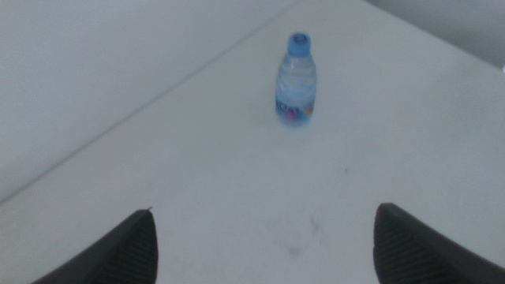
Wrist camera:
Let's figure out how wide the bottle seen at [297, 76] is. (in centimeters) about 6.1 cm
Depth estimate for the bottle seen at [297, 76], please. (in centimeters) about 52.0 cm
